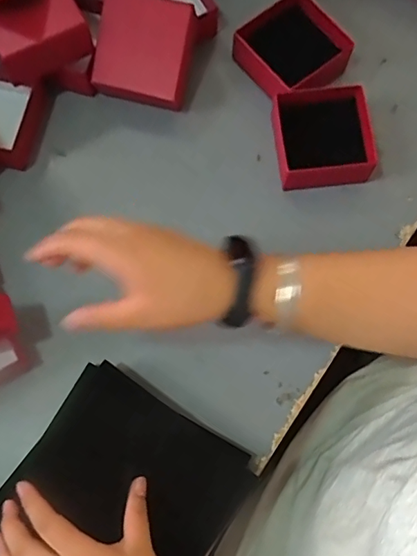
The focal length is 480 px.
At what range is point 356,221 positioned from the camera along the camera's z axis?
1.631 ft

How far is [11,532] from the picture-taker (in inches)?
13.44

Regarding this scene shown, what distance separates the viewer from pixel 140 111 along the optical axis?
541mm

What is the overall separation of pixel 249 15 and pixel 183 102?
0.413ft

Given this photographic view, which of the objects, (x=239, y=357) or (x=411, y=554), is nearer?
(x=411, y=554)

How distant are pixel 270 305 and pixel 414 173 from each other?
0.879 ft

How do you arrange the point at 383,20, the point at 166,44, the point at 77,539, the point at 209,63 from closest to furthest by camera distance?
the point at 77,539 → the point at 166,44 → the point at 209,63 → the point at 383,20

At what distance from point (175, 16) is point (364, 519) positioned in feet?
1.573

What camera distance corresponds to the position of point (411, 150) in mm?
521

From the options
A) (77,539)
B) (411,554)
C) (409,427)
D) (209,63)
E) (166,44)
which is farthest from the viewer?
(209,63)

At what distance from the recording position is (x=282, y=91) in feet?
1.667

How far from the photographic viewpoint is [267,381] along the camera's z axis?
434 mm

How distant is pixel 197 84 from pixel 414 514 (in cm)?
45.4

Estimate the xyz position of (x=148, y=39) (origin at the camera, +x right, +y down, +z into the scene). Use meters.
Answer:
(-0.056, -0.216, 0.494)

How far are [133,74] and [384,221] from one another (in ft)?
0.927

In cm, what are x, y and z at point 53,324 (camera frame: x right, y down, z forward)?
(-14.7, 4.8, 45.5)

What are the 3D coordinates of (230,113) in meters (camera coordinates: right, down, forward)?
(0.023, -0.164, 0.534)

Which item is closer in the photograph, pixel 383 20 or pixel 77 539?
pixel 77 539

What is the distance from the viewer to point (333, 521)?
37.0 centimetres

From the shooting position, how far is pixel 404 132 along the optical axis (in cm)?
52.6

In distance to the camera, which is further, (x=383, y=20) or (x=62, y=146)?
(x=383, y=20)

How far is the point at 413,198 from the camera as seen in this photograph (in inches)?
19.73

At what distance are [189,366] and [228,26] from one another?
14.47 inches
